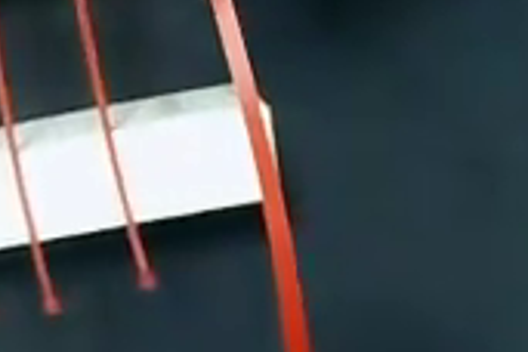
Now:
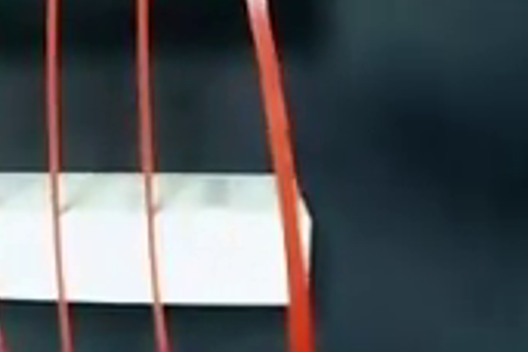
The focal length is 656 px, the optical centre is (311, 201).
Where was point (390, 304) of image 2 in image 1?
[364, 196]
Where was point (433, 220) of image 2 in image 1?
[391, 104]
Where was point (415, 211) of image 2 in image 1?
[371, 97]
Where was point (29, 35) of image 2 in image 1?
out of view
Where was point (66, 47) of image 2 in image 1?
out of view
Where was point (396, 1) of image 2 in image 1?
out of view
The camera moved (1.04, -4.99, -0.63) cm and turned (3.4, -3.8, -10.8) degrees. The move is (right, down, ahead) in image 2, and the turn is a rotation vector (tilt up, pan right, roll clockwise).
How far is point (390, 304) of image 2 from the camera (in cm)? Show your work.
Same point in image 1: (364, 196)
Lens distortion: small
Without the rotation = (364, 196) rotated by (-3.4, 3.8, 10.8) degrees = (404, 249)
Disparity in y = 249 - 304 = -55 px
Pixels from centre = 249 - 201 = 48 px
Depth = (focal length * move down - pixels from centre * move ahead) / disparity = (656 * (-4.99) - 48 * (-0.63)) / (-55) = (-3273.44 - (-30.24)) / (-55) = -3243.2 / (-55) = 59.0 cm
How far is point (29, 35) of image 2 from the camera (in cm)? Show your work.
Same point in image 1: out of view, so can't triangulate
Depth ≈ 46.8 cm
